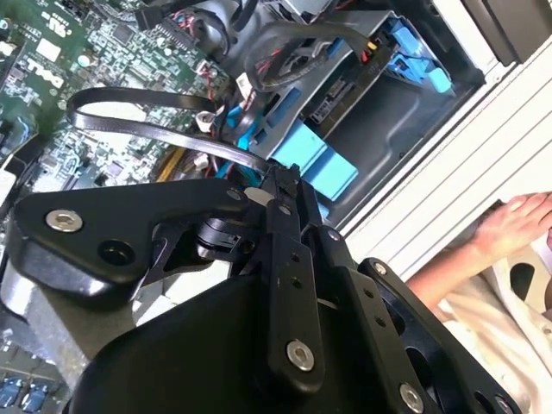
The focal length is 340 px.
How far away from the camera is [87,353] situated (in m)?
0.059

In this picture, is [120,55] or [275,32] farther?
[120,55]

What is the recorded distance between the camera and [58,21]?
255 millimetres

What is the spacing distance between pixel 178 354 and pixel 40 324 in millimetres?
28

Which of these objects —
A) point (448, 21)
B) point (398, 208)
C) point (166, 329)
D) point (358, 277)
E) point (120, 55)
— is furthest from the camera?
point (398, 208)

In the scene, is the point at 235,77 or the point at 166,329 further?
the point at 235,77

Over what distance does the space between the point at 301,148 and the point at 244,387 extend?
0.155 m

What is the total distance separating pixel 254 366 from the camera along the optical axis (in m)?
0.064

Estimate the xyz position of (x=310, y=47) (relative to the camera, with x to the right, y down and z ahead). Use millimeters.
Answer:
(23, -102, 218)

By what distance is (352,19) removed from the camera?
207 mm

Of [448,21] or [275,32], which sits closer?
[275,32]

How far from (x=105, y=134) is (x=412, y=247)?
1.333ft

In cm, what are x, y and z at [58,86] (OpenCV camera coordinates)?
(-17.7, -9.7, 27.5)

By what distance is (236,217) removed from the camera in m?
0.106

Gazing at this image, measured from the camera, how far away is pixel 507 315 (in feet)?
2.200

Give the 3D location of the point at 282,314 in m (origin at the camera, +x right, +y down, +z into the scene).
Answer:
(0.002, 0.023, 0.071)

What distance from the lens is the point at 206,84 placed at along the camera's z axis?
0.299m

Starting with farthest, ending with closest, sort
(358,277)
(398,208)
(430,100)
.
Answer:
(398,208) > (430,100) > (358,277)

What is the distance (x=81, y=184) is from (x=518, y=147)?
50.5 centimetres

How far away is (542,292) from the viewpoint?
82.2cm

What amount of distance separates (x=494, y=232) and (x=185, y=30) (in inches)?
24.16

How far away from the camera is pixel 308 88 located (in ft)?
0.674
